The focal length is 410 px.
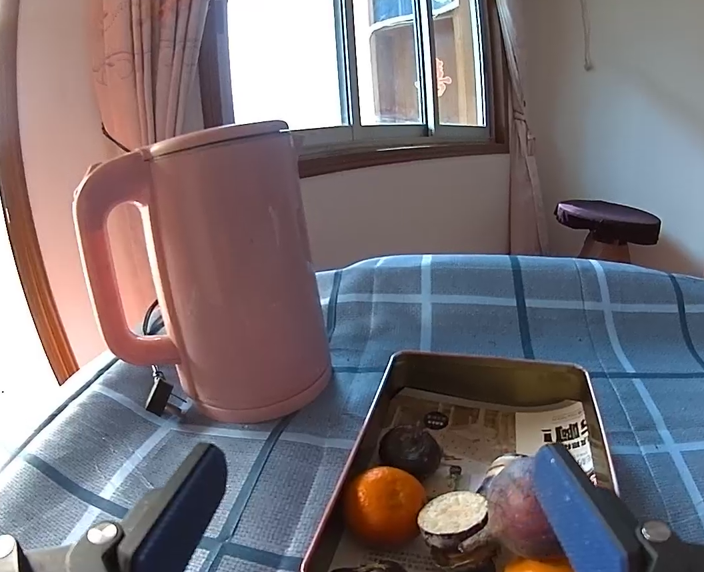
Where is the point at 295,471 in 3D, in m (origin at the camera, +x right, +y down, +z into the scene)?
(-0.040, 0.126, 0.258)

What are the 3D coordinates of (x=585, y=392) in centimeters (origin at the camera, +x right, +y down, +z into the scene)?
(16.9, 7.4, 25.3)

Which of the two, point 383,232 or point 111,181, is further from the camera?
point 383,232

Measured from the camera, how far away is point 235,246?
285mm

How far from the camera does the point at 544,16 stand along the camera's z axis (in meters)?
2.002

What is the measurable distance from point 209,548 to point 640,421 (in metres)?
0.335

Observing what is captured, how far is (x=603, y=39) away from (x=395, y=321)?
101.55 inches

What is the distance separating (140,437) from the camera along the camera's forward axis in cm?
29.2

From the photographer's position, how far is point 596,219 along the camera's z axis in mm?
1771

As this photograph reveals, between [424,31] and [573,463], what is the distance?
2002 millimetres

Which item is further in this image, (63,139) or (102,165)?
(63,139)

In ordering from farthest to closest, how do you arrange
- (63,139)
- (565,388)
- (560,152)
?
(560,152) → (63,139) → (565,388)

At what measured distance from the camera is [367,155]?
4.691 ft

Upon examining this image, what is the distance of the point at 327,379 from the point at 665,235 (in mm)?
2560

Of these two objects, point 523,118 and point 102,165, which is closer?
point 102,165

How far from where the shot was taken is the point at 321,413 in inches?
12.57

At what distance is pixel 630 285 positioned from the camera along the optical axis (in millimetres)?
396

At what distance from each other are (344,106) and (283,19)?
1.352 ft

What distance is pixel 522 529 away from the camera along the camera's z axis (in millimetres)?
138

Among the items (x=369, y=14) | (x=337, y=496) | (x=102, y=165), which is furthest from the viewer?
(x=369, y=14)

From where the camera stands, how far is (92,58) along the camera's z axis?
70.2cm

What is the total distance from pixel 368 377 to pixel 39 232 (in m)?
0.859

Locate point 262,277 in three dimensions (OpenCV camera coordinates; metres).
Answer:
(-0.067, -0.007, 0.301)
